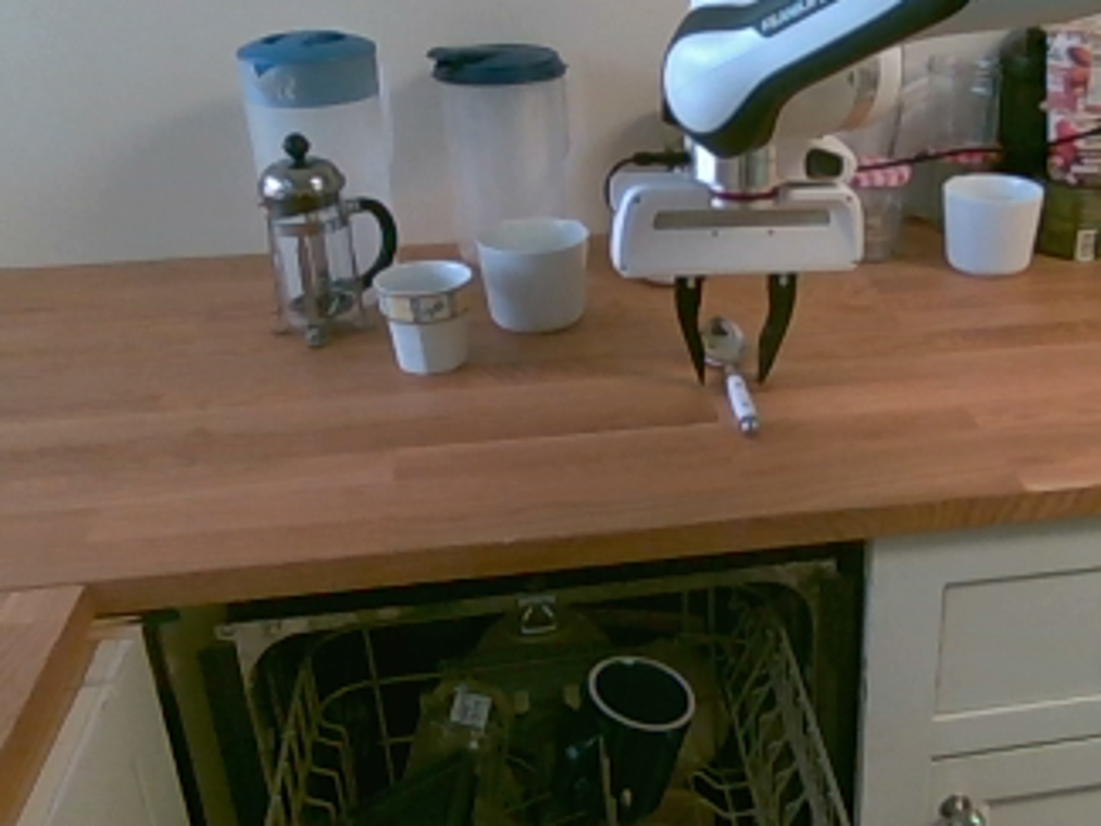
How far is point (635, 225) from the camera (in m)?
1.044
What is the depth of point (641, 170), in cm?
104.5
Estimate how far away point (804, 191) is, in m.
1.047
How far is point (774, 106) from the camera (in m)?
0.861
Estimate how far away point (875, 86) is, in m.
0.934
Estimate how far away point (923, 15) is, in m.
0.772
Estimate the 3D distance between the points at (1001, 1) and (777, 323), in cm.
39.8
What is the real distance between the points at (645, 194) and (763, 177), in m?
0.092
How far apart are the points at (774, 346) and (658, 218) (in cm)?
14.9
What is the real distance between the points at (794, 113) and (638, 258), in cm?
21.6
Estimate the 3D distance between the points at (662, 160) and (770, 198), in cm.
8.8
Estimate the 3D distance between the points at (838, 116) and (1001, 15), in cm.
17.6
